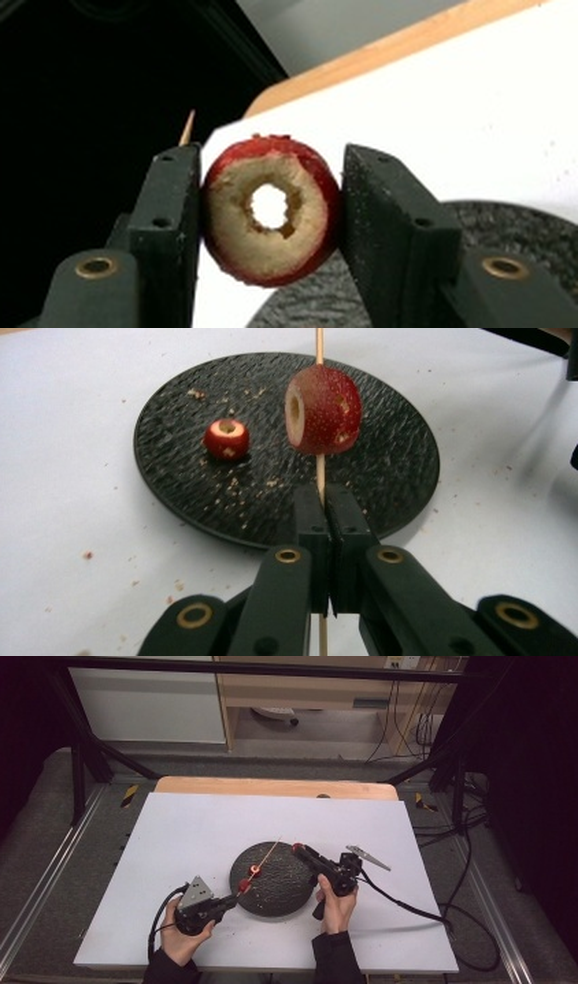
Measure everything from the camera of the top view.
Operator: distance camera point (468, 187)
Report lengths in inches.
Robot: Approximately 11.3 in.
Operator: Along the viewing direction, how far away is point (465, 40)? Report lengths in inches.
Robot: Close to 16.0 in.
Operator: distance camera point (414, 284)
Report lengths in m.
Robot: The camera is 0.077 m from point (414, 284).
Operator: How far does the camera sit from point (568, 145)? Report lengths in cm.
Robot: Approximately 26.3 cm.
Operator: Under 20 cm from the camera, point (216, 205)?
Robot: yes
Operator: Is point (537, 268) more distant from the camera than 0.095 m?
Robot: no
